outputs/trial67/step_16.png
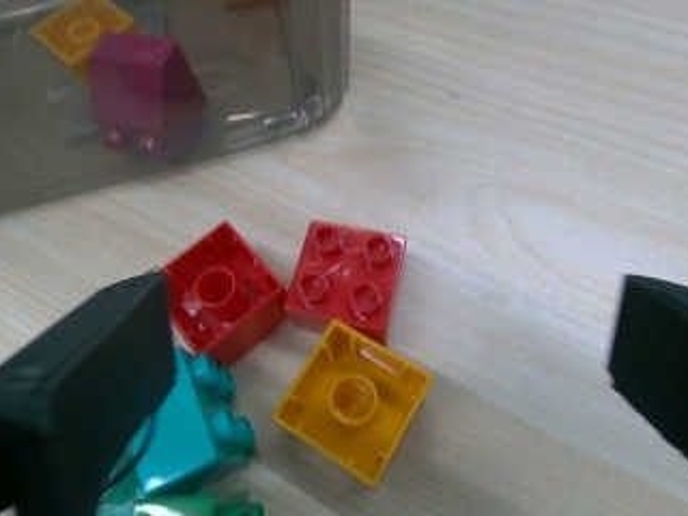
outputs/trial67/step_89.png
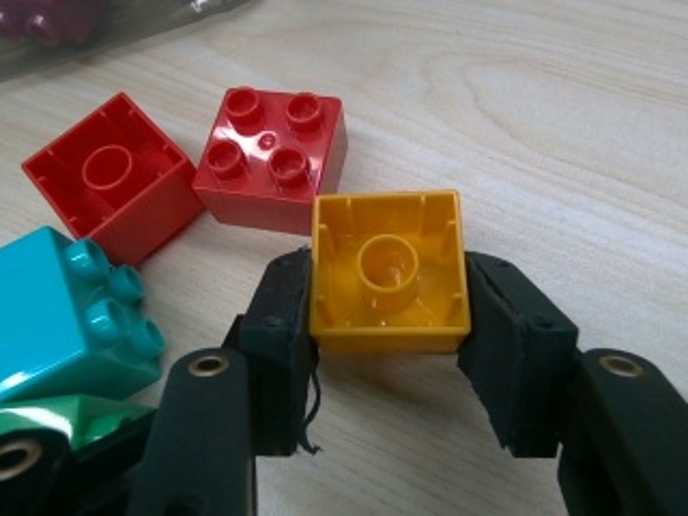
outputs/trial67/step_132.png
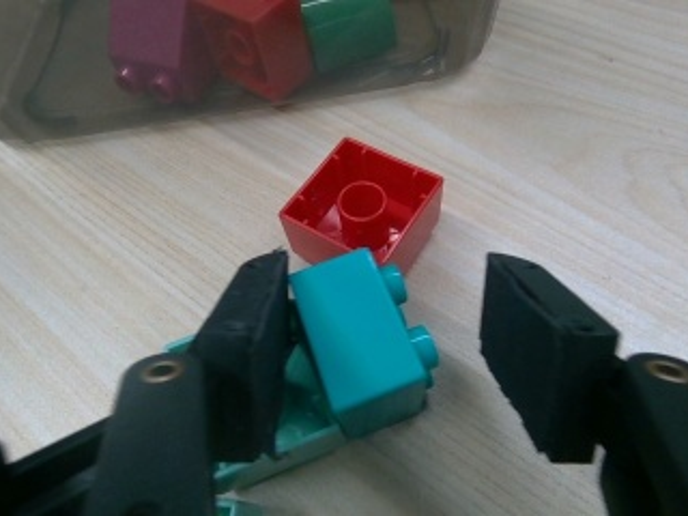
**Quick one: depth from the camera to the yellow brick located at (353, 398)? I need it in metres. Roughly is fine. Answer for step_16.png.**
0.13 meters.

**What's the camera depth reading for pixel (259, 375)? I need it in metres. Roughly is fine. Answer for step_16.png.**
0.15 meters.

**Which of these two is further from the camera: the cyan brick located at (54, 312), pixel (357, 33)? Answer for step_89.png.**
Pixel (357, 33).

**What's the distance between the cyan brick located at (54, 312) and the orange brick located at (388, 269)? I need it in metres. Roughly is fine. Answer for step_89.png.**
0.07 meters.

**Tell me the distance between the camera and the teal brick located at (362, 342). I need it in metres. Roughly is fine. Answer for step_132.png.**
0.08 meters.

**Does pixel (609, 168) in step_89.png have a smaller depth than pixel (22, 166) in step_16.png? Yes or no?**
Yes.

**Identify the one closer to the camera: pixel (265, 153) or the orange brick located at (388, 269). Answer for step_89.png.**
The orange brick located at (388, 269).

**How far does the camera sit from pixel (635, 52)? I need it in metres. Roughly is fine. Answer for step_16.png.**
0.20 meters.

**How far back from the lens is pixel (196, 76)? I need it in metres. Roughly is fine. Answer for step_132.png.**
0.16 meters.

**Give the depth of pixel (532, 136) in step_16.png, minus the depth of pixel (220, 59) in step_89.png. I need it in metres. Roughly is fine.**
0.03 meters.

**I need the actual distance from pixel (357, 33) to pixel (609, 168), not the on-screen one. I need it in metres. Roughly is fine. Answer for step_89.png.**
0.09 meters.

